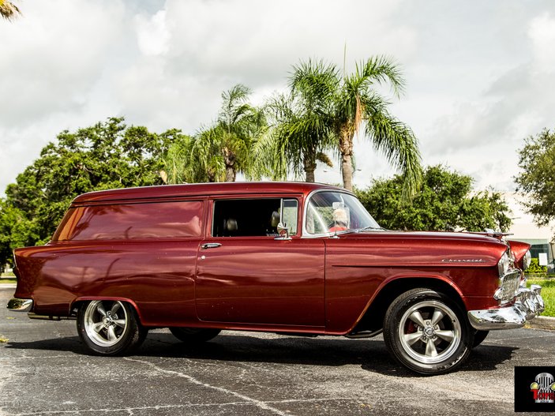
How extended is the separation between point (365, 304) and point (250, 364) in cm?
155

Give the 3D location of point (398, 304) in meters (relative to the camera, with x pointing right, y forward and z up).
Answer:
(1.19, 6.62, -0.95)

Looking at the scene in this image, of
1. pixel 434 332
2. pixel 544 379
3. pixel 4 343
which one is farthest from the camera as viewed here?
pixel 4 343

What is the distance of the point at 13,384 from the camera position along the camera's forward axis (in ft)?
21.0

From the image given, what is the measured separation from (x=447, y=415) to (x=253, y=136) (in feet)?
70.1

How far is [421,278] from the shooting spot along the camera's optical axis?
6.67 metres

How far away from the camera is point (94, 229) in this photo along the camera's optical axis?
837 cm

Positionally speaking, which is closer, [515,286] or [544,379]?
[544,379]

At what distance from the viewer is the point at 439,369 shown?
646 centimetres

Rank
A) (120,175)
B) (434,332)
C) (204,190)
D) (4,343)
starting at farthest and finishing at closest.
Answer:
(120,175), (4,343), (204,190), (434,332)

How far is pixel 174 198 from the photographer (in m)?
7.91

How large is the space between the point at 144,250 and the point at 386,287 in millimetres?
2859

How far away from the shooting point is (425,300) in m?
6.59

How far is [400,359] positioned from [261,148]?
14165mm

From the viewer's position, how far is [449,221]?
158 ft

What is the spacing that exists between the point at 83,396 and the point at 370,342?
450 cm

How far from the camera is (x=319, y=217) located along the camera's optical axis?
723cm

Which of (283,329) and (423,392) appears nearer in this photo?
(423,392)

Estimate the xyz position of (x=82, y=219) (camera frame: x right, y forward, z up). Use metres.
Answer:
(-2.49, 8.54, -0.14)

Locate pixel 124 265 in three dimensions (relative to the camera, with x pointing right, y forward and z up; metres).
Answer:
(-1.80, 7.87, -0.68)

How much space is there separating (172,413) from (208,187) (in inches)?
126

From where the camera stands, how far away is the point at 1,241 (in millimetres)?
55839

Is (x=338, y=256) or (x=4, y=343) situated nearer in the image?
(x=338, y=256)
